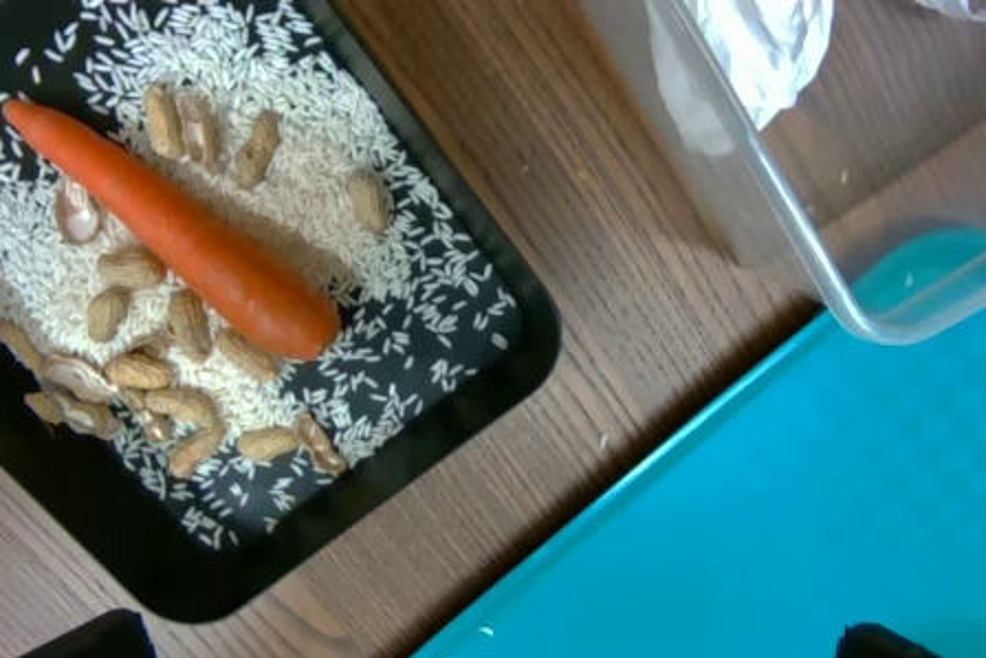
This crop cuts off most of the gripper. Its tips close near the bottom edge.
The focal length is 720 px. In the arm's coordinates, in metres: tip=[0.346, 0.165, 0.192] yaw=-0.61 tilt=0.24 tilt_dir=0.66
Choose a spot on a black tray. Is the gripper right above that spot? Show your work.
Black tray: pixel (188, 582)
Going straight down, the gripper lands at: (457, 371)
Gap right in the picture ~ -0.107 m
Gap up in the picture ~ -0.082 m
Picture right, in the arm's axes = (cos(yaw), sin(yaw)) = (cos(-0.61), sin(-0.61)) = (0.820, -0.573)
Picture up, in the arm's axes = (-sin(yaw), cos(yaw)) = (0.573, 0.820)
Move = gap right * picture right + gap up * picture up = -0.107 * (0.820, -0.573) + (-0.082) * (0.573, 0.820) = (-0.135, -0.006) m
New position = tip + move = (0.346, 0.165) + (-0.135, -0.006) = (0.211, 0.159) m
Distance to move = sqrt((-0.135)**2 + (-0.006)**2) = 0.135 m
Lined up (within 0.02 m)? 0.135 >= 0.02, so no
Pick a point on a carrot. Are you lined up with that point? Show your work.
Carrot: pixel (260, 295)
Going straight down, the gripper lands at: (457, 371)
Gap right in the picture ~ -0.068 m
Gap up in the picture ~ 0.032 m
Picture right, in the arm's axes = (cos(yaw), sin(yaw)) = (cos(-0.61), sin(-0.61)) = (0.820, -0.573)
Picture up, in the arm's axes = (-sin(yaw), cos(yaw)) = (0.573, 0.820)
Move = gap right * picture right + gap up * picture up = -0.068 * (0.820, -0.573) + 0.032 * (0.573, 0.820) = (-0.037, 0.065) m
New position = tip + move = (0.346, 0.165) + (-0.037, 0.065) = (0.309, 0.230) m
Distance to move = sqrt((-0.037)**2 + 0.065**2) = 0.075 m
Lined up (within 0.02 m)? 0.075 >= 0.02, so no
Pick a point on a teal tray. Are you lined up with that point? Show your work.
Teal tray: pixel (929, 487)
Going straight down, the gripper lands at: (457, 371)
Gap right in the picture ~ 0.206 m
Gap up in the picture ~ -0.052 m
Picture right, in the arm's axes = (cos(yaw), sin(yaw)) = (cos(-0.61), sin(-0.61)) = (0.820, -0.573)
Picture up, in the arm's axes = (-sin(yaw), cos(yaw)) = (0.573, 0.820)
Move = gap right * picture right + gap up * picture up = 0.206 * (0.820, -0.573) + (-0.052) * (0.573, 0.820) = (0.139, -0.161) m
New position = tip + move = (0.346, 0.165) + (0.139, -0.161) = (0.485, 0.004) m
Distance to move = sqrt(0.139**2 + (-0.161)**2) = 0.213 m
Lined up (within 0.02 m)? 0.213 >= 0.02, so no
